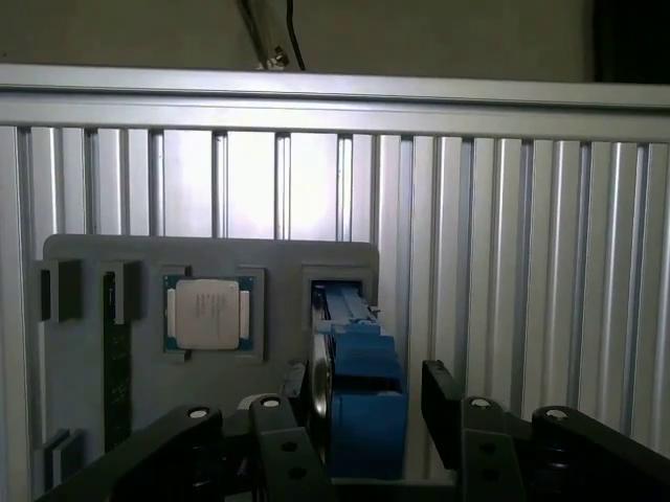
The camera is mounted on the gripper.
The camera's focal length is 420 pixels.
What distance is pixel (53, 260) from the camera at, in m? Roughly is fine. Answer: 0.23
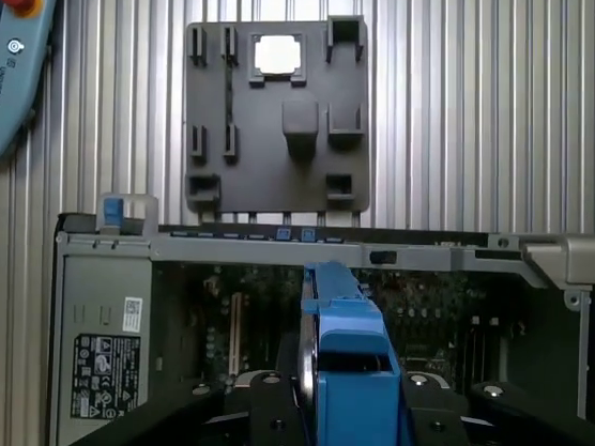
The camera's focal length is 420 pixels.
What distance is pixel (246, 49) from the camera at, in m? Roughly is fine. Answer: 0.48
